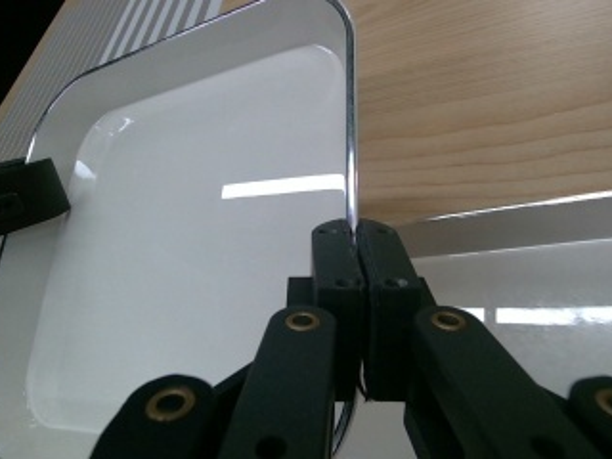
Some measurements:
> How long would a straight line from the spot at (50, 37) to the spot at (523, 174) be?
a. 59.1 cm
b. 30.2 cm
a.
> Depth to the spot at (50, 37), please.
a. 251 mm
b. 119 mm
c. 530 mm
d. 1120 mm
c.
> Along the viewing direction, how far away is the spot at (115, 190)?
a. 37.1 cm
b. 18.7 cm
b.
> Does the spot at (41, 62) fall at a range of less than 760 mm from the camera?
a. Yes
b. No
a.
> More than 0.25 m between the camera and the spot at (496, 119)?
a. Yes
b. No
b.
